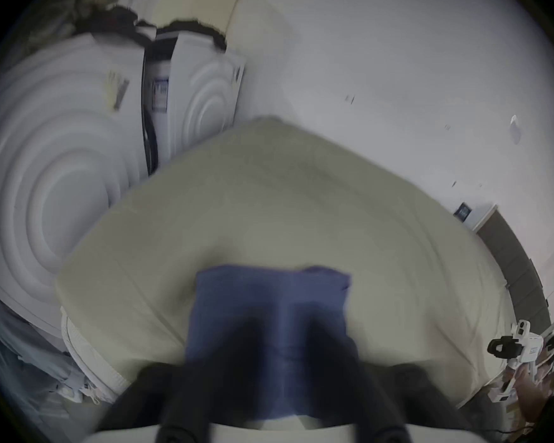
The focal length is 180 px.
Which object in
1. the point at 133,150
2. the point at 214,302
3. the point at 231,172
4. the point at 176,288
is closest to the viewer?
the point at 214,302

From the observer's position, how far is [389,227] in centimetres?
54.6

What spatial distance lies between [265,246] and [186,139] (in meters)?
0.49

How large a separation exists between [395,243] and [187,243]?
56.5 centimetres

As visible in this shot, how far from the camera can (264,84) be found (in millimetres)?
873

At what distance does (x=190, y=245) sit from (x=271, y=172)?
361 mm

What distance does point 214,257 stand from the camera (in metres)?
0.29

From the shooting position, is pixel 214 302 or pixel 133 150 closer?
pixel 214 302

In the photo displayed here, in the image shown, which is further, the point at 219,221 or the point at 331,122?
the point at 331,122

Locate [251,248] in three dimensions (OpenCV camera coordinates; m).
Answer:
(-0.048, 0.051, 0.331)

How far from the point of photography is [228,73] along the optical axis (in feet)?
1.75

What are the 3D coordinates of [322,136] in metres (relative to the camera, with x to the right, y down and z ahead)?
(0.272, -0.520, 0.995)

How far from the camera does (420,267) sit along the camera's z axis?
43.3 centimetres

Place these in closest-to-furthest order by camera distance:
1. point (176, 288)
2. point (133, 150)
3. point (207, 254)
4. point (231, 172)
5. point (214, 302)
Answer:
1. point (214, 302)
2. point (176, 288)
3. point (207, 254)
4. point (133, 150)
5. point (231, 172)

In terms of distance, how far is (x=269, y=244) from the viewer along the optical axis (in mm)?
350

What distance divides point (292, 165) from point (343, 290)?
19.39 inches

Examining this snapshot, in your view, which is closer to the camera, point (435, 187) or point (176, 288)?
point (176, 288)

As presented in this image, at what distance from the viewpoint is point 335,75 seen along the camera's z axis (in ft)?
2.47

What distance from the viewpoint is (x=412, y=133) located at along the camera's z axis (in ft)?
2.56

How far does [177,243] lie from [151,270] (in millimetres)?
70

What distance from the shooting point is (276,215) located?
0.42m

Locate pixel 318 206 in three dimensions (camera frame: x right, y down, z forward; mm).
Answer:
(118, -44, 498)

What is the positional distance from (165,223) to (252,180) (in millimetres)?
266
